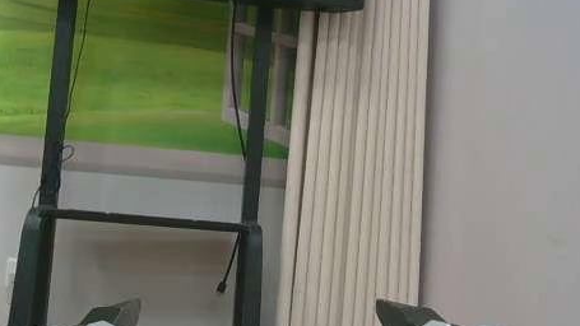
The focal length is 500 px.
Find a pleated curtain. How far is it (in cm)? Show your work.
Pixel: (362, 113)
Opposite edges: (310, 114), (424, 121)
Span in pixels = √((424 - 310)² + (121 - 114)²) = 114 px
Real span ≈ 31.2 cm
Distance = focal length · real span / span in pixels = 500 · 31.2 / 114 = 136.8 cm
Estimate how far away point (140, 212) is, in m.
1.420
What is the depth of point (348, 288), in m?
1.317
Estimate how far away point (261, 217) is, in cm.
145.5
